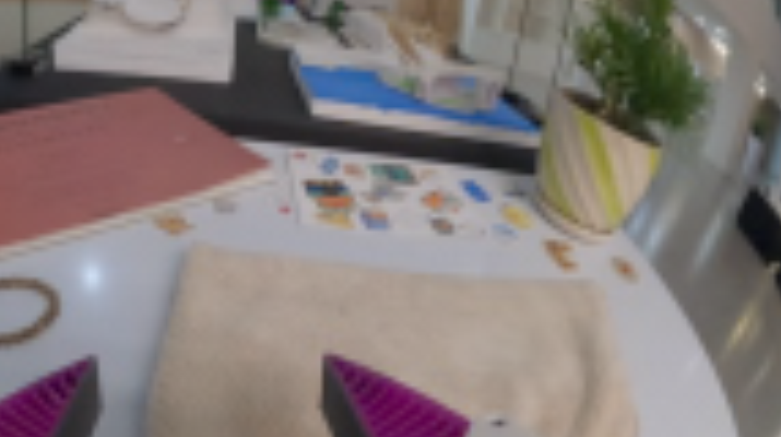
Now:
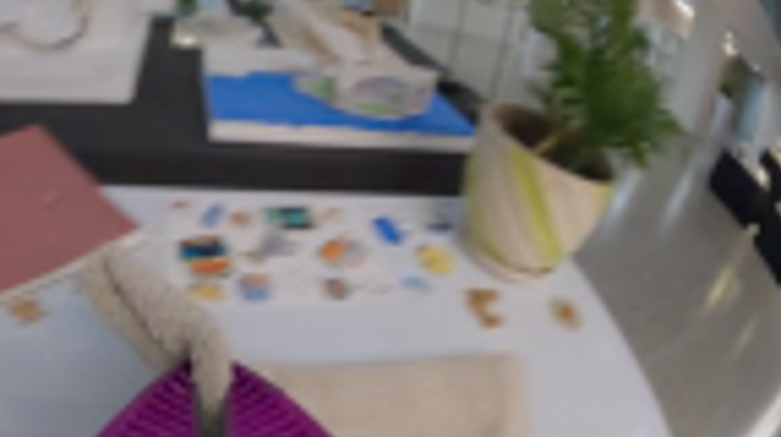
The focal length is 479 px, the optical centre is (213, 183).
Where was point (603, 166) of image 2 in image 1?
[651, 135]
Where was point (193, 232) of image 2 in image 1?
[316, 175]
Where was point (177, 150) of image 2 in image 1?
[282, 121]
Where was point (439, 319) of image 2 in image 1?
[528, 258]
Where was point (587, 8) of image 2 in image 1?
[633, 5]
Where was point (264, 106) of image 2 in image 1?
[356, 92]
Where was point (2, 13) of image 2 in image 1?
out of view
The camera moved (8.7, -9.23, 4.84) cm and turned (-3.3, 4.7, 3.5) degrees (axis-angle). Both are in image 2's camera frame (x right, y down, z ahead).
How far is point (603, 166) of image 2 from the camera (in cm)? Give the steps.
Match in image 1: (651, 135)
Lens distortion: too large to triangulate
Depth by eye: about 36.7 cm
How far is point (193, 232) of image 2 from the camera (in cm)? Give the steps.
Match in image 1: (316, 175)
Lens distortion: small
Without the rotation = (316, 175) rotated by (3.3, -4.7, -3.5) degrees = (274, 143)
Parallax in y = 143 - 232 = -89 px
Pixels from centre = 143 - 183 = -40 px
Depth = (focal length * move down - pixels from centre * move ahead) / parallax = (479 * (-9.23) - (-40) * 4.84) / (-89) = (-4421.17 - (-193.6)) / (-89) = -4227.57 / (-89) = 47.5 cm
